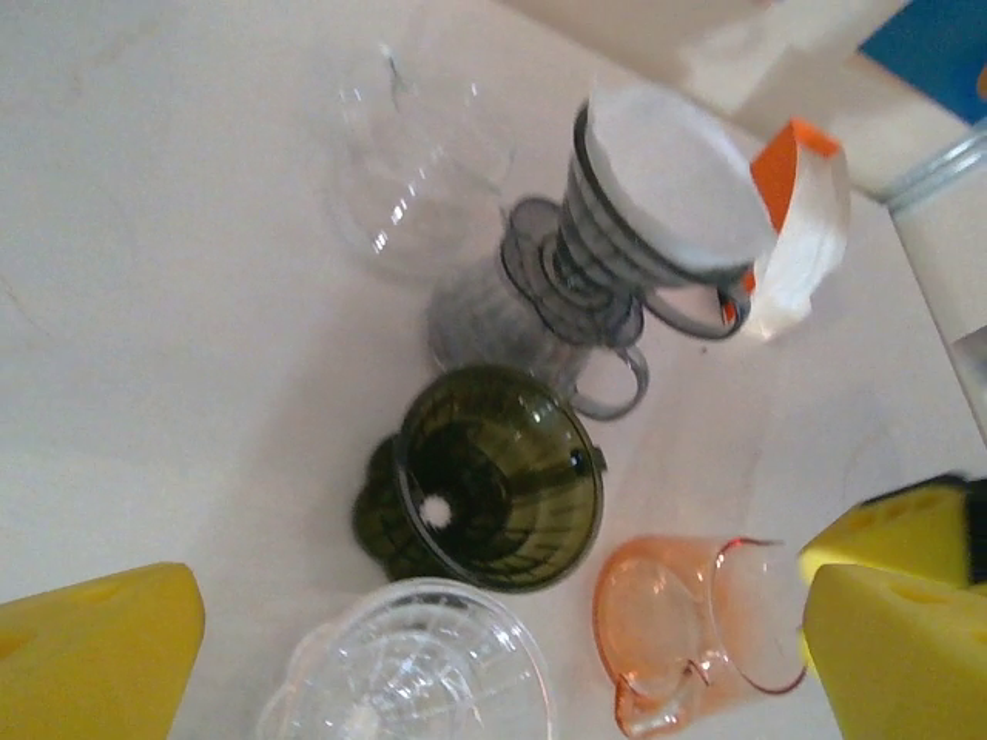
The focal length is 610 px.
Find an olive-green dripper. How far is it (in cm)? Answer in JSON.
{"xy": [481, 494], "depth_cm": 33.3}
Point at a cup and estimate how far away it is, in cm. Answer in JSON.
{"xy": [659, 602], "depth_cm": 38.2}
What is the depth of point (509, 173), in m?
0.49
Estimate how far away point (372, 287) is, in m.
0.38
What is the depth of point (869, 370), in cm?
64.4
